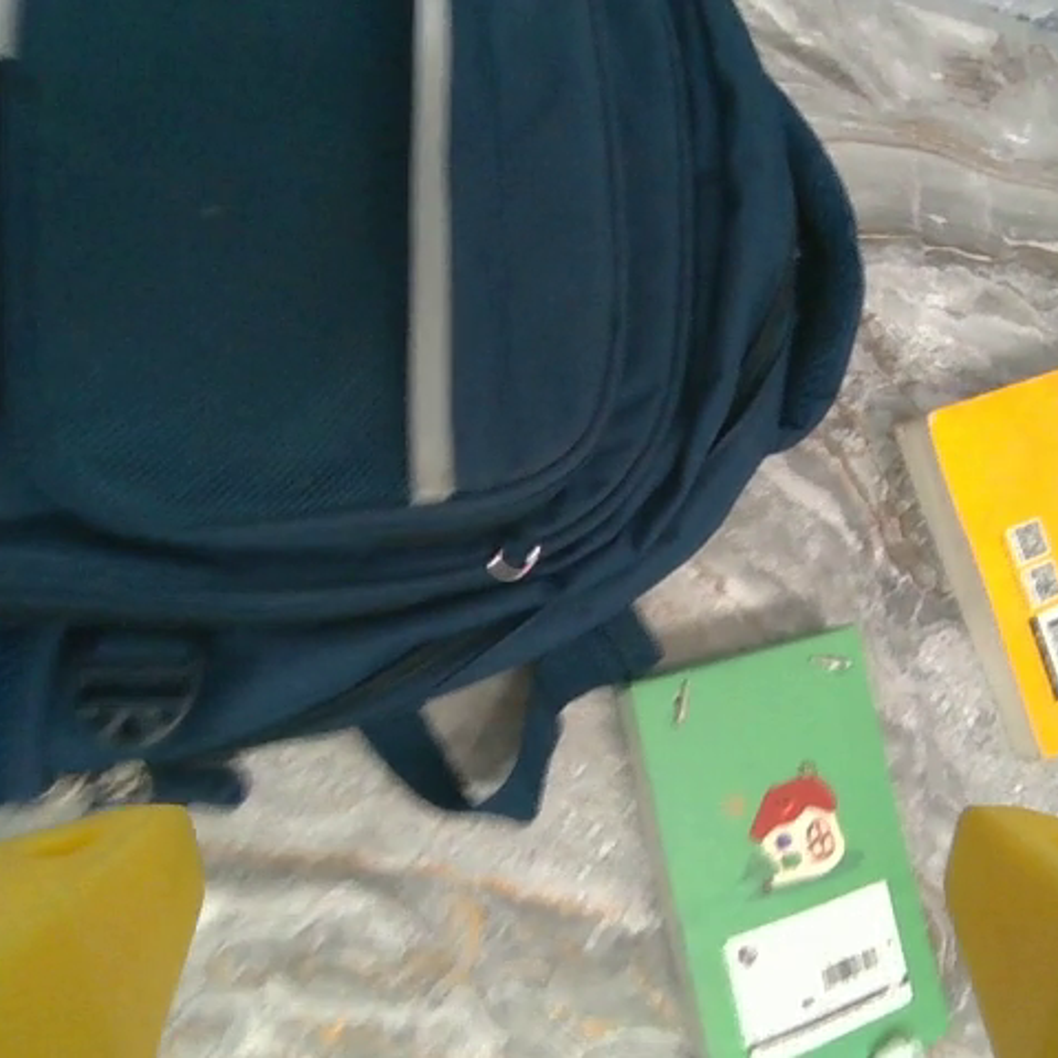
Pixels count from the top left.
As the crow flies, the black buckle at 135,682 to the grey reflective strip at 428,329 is 0.119 meters.
